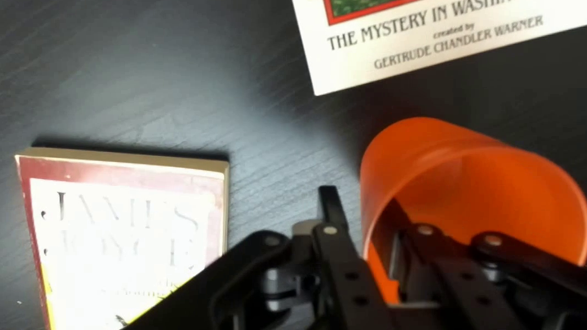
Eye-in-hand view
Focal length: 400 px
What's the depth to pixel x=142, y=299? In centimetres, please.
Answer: Pixel x=142, y=299 lies at roughly 23 centimetres from the camera.
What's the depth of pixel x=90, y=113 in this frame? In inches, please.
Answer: Along the camera's viewing axis, pixel x=90, y=113 is 8 inches out.
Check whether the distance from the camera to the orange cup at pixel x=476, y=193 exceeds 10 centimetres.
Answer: Yes.
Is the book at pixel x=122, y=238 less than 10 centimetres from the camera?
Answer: No.
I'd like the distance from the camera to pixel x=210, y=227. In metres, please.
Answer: From where the picture was taken, pixel x=210, y=227 is about 0.22 metres away.
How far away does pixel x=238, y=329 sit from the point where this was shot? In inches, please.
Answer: The camera is separated from pixel x=238, y=329 by 4 inches.
